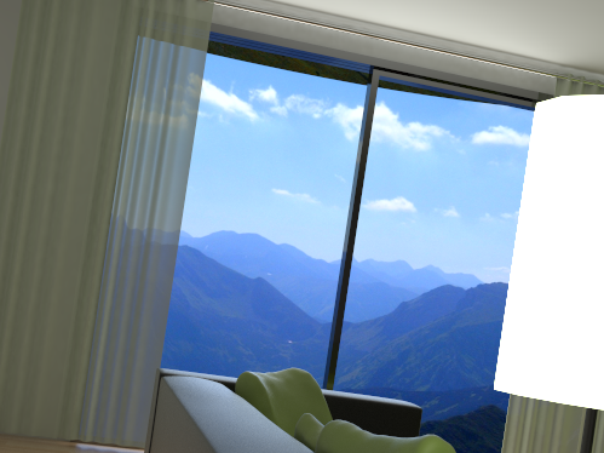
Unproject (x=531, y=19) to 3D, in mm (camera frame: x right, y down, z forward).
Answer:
(1230, -1098, 5786)

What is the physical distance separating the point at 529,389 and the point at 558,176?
28cm

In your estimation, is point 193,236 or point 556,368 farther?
point 193,236

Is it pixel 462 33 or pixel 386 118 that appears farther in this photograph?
pixel 386 118

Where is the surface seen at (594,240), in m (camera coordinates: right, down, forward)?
(0.37, 0.02, 1.34)

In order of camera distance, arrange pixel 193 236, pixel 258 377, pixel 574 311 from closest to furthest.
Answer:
1. pixel 574 311
2. pixel 258 377
3. pixel 193 236

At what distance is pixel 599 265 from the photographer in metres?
1.33

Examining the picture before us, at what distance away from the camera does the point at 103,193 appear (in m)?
6.03

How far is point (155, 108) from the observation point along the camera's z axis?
6.12 meters

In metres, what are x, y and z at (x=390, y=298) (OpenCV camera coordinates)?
(1.05, 0.85, 12.68)

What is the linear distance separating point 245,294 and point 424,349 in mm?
2207

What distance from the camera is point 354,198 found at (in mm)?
6486

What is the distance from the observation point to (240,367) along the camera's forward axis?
40.9 feet

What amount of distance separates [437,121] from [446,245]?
147cm

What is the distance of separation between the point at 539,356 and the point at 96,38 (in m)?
5.07

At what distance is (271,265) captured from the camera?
41.4 ft

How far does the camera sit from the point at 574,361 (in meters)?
1.33

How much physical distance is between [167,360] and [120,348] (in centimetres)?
636

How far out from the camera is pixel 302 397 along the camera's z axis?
3806mm

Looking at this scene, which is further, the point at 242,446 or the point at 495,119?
the point at 495,119

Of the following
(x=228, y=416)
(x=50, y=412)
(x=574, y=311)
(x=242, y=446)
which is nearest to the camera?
(x=574, y=311)

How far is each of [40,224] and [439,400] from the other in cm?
750

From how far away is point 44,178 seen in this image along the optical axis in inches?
236
